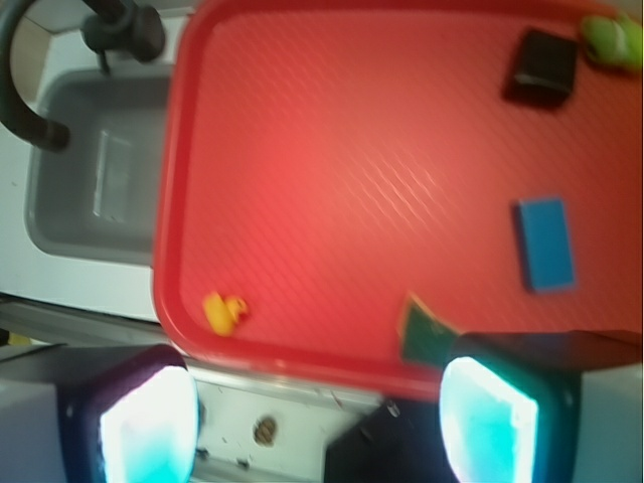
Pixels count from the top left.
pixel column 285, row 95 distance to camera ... 10.7 in
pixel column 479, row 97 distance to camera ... 9.8 in
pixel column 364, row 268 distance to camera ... 10.1 in
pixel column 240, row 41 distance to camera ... 11.0 in
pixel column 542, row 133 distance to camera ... 9.4 in
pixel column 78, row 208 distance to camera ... 12.3 in
